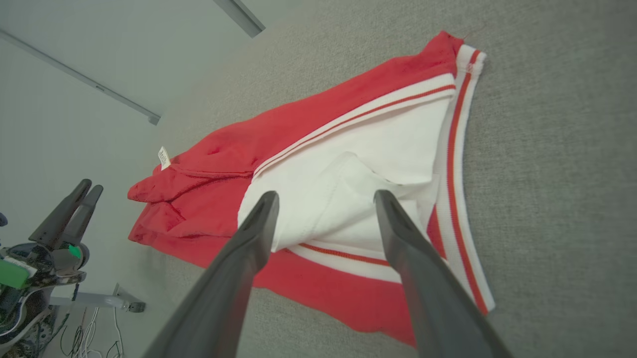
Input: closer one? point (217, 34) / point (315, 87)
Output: Point (315, 87)
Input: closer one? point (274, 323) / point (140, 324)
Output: Point (274, 323)
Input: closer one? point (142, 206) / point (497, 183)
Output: Point (497, 183)
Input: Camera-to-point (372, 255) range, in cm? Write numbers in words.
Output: Fourteen centimetres
